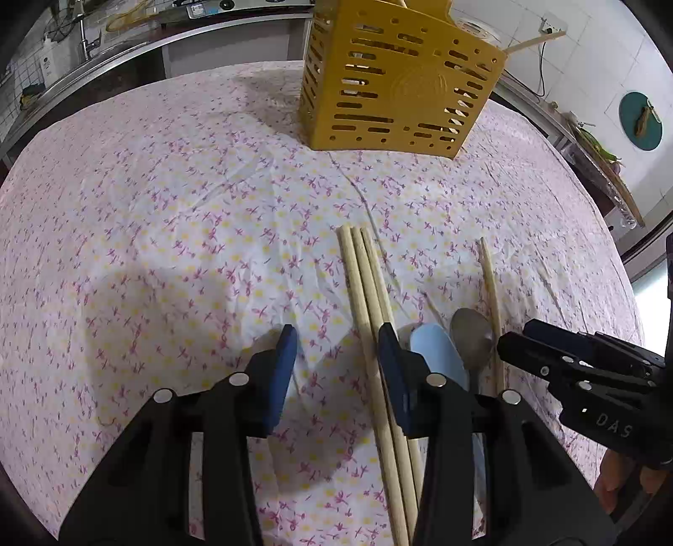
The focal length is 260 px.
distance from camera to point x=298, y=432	103 millimeters
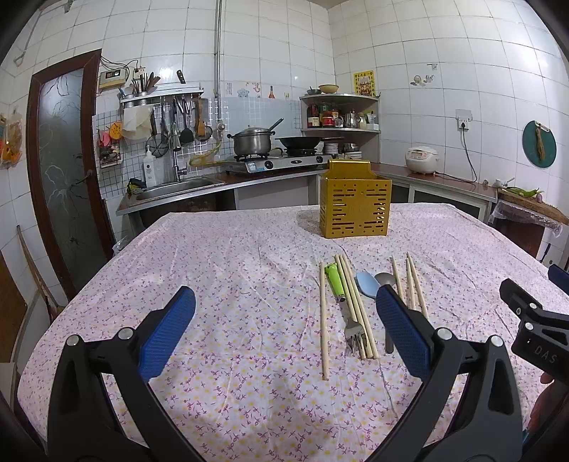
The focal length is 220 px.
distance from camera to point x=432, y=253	377 millimeters
